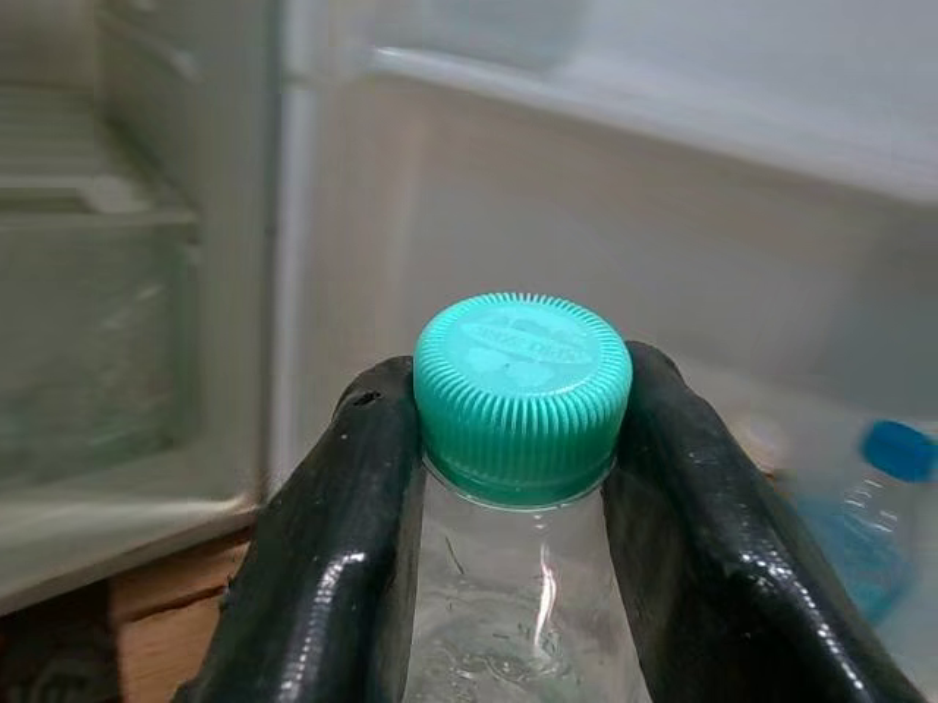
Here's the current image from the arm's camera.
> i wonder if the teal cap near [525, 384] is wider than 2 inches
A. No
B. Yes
A
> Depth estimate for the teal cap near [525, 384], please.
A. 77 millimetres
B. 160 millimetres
A
